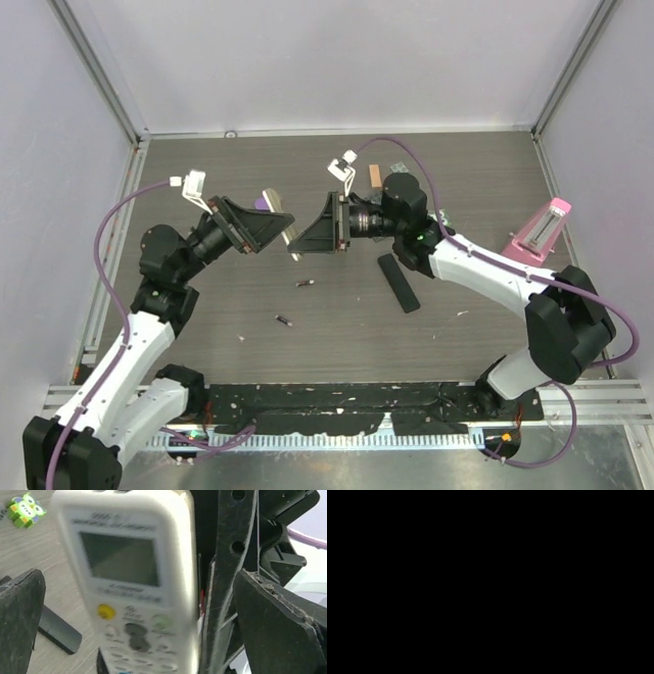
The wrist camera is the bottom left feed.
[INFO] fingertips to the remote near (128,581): 26 millimeters
